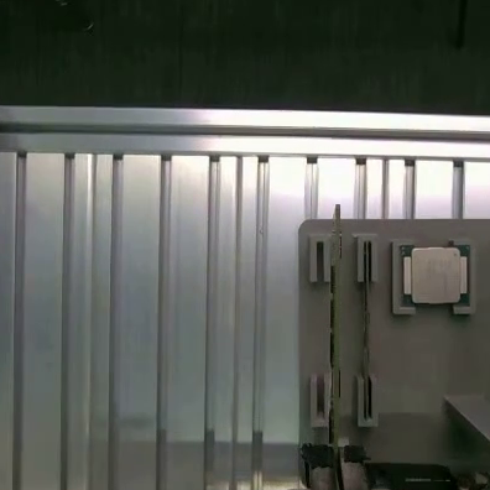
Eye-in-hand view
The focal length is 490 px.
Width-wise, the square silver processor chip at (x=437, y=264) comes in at 3.8 centimeters.
